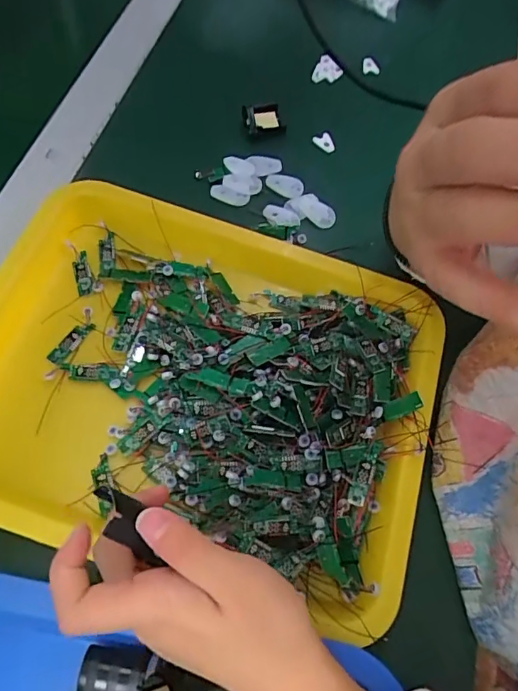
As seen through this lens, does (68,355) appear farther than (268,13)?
No

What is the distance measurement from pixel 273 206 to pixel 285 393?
7.41 inches

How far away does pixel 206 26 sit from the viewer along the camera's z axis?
0.550 m

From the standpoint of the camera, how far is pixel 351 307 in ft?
1.281

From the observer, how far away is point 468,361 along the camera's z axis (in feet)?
1.080

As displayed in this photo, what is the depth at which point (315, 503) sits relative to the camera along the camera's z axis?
0.328m

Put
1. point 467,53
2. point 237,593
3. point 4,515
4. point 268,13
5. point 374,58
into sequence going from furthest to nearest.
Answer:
point 268,13 > point 467,53 > point 374,58 > point 4,515 > point 237,593

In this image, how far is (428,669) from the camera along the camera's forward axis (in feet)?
1.028

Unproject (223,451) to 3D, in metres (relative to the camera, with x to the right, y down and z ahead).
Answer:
(-0.025, 0.073, 0.340)

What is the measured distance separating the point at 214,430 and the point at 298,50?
28.24 inches

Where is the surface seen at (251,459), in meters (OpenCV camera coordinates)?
(-0.005, 0.076, 0.330)

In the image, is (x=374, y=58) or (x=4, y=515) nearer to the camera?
(x=4, y=515)

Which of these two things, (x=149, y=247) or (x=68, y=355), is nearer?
(x=68, y=355)

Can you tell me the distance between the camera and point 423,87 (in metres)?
0.597

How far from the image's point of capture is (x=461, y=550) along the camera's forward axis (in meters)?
0.329

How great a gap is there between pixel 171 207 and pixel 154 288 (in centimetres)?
6.9

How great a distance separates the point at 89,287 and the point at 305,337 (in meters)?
0.176

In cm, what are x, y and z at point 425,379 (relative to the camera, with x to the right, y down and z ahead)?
(12.2, 2.5, 35.9)

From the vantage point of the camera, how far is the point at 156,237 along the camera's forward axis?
1.360 ft

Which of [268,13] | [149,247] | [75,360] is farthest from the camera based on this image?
[268,13]

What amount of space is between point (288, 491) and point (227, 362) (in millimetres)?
100

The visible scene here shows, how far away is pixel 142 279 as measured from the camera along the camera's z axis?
0.397 metres

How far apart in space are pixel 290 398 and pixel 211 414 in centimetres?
5.7
